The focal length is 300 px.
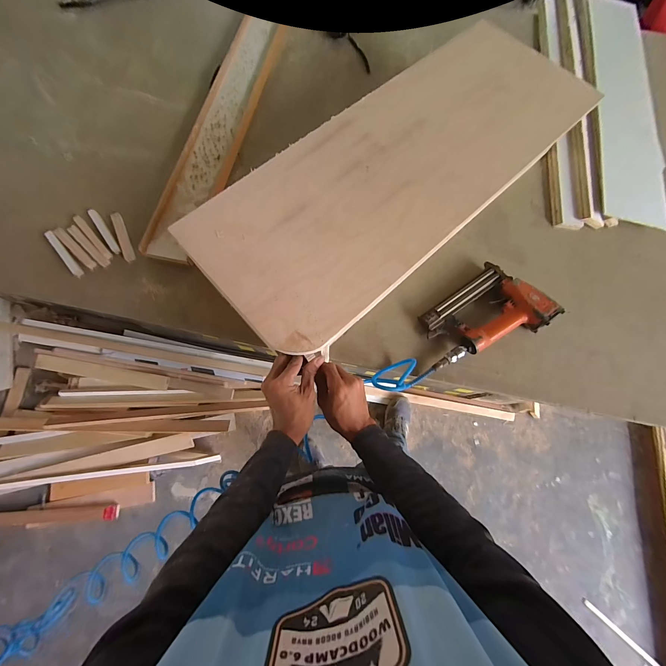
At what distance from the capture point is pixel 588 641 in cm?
24.4

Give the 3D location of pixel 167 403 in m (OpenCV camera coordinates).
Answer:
(-0.683, 0.290, 1.241)

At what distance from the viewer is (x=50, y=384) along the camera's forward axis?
1.297 meters

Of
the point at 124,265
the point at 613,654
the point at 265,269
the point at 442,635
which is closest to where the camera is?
the point at 442,635

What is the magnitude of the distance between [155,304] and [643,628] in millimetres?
1941

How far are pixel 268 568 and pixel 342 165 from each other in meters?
0.614

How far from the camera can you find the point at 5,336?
1.323 m

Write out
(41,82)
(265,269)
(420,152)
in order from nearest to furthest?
(265,269)
(420,152)
(41,82)

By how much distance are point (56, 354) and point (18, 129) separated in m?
0.838

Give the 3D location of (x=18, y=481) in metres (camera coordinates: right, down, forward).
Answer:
(-1.252, 0.590, 1.195)

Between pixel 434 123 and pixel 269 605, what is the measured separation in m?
0.785

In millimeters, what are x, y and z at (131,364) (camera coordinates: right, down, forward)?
(-831, 130, 1236)

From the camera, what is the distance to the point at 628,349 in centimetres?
62.9

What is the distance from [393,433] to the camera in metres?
1.185

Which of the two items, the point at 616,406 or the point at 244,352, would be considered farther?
the point at 244,352

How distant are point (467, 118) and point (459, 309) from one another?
0.382m

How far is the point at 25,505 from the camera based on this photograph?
1.164 metres

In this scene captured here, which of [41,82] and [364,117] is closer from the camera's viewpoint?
[364,117]

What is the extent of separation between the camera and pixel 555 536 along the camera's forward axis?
1196 millimetres

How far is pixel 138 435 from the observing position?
1.221 m

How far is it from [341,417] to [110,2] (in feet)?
4.258

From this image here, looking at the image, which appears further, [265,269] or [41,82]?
[41,82]

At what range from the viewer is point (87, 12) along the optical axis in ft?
2.709
